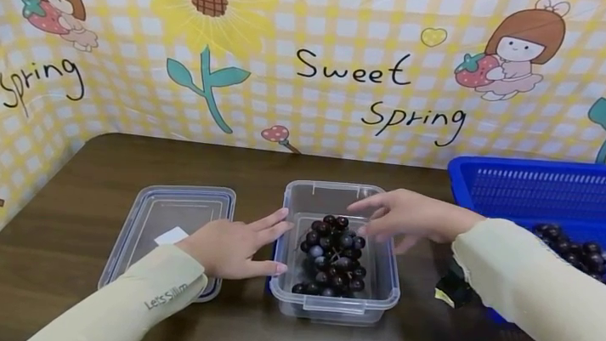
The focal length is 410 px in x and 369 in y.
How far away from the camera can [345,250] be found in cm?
51.5

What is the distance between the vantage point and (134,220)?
59.1cm

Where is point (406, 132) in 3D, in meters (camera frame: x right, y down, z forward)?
(0.167, -0.068, 0.670)

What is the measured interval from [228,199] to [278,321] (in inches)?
8.99

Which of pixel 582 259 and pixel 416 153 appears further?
pixel 416 153

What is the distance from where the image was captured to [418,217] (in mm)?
414

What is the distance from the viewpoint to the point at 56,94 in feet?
2.30

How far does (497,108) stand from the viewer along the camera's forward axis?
617mm

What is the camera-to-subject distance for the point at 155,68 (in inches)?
25.03

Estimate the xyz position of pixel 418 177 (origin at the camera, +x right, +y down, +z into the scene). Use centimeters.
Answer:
(20.0, 1.5, 72.2)

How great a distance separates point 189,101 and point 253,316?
38.9 centimetres

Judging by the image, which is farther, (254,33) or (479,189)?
(479,189)

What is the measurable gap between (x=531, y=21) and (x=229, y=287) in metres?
0.52

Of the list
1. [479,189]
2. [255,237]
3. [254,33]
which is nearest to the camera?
[255,237]

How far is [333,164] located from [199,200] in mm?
253

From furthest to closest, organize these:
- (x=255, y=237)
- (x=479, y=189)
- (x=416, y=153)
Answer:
1. (x=416, y=153)
2. (x=479, y=189)
3. (x=255, y=237)

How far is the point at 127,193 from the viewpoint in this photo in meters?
0.66

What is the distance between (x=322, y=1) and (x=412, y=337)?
456mm

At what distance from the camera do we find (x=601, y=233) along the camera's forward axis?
63.9 cm

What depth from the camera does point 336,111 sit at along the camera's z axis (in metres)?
0.65

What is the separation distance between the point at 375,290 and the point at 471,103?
33.4cm

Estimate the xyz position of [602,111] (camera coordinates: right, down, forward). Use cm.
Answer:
(43.5, -9.5, 60.6)
